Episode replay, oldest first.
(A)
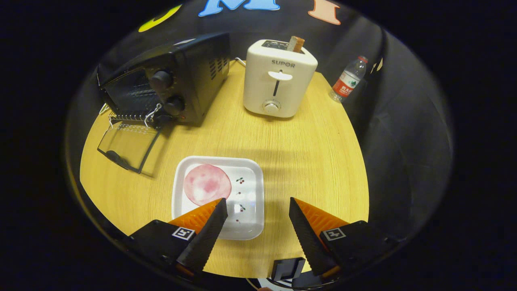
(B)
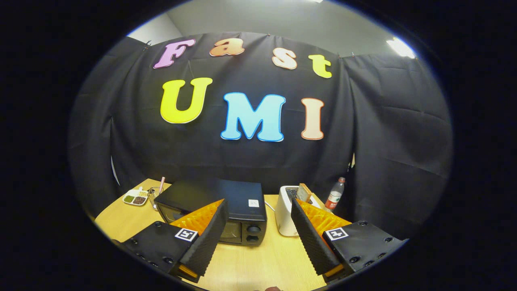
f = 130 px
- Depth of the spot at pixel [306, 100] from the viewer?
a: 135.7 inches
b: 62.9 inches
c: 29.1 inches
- c
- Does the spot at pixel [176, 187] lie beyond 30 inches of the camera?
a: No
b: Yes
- a
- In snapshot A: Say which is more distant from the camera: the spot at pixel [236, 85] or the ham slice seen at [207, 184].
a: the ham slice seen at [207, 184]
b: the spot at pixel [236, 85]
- b
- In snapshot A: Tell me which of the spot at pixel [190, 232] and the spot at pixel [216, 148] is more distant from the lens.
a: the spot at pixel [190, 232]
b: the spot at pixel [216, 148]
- b
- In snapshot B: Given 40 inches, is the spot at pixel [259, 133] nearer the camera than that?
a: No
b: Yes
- b
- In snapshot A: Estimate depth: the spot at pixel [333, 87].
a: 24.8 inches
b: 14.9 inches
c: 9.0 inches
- b
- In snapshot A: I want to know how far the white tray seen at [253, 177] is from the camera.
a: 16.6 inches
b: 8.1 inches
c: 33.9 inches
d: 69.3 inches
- b
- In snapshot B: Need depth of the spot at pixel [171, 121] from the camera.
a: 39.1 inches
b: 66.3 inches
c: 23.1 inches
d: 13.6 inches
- c
